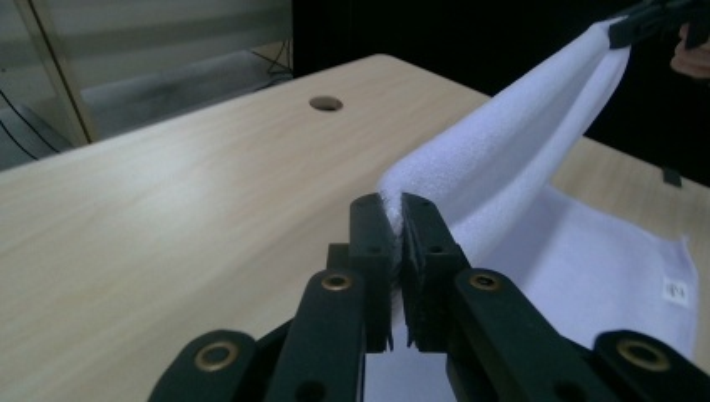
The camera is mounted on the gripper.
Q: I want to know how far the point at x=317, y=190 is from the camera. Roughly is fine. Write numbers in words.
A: Thirty-nine centimetres.
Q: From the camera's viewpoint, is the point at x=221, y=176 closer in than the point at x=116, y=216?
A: No.
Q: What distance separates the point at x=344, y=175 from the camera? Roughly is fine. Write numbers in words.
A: Forty-one centimetres.
